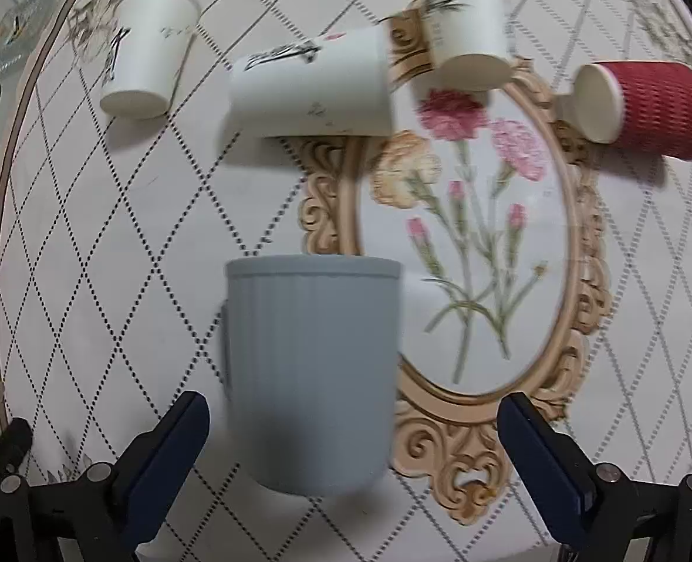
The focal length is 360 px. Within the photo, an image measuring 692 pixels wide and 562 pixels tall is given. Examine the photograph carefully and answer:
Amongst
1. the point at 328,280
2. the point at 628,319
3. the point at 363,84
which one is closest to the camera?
the point at 328,280

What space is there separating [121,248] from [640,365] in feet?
1.306

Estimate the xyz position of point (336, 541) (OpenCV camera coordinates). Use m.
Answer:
(-0.007, 0.179, 0.203)

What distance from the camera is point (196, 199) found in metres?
0.222

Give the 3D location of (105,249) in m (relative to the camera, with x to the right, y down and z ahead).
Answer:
(-0.174, -0.024, 0.221)

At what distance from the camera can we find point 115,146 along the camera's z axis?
22.7 cm

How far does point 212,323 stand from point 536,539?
0.949 feet

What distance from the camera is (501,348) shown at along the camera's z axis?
8.33 inches

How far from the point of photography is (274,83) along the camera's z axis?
170 millimetres

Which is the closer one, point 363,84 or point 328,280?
point 328,280

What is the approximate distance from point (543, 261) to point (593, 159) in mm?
101

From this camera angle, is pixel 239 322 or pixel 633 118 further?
pixel 633 118

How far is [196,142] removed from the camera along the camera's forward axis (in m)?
0.225

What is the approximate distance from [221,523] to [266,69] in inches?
11.50

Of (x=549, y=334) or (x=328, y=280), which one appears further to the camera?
(x=549, y=334)

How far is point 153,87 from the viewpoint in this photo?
0.189 meters

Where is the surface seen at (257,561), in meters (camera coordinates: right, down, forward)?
(-0.067, 0.205, 0.202)

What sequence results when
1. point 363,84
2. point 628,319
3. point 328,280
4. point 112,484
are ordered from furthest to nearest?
point 628,319 > point 363,84 > point 328,280 > point 112,484

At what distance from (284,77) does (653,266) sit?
0.298 metres

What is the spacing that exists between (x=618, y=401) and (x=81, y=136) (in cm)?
48.3

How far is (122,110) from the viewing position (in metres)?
0.205

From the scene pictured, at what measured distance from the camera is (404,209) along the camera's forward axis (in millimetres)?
219

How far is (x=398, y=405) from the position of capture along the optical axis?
21.0 centimetres
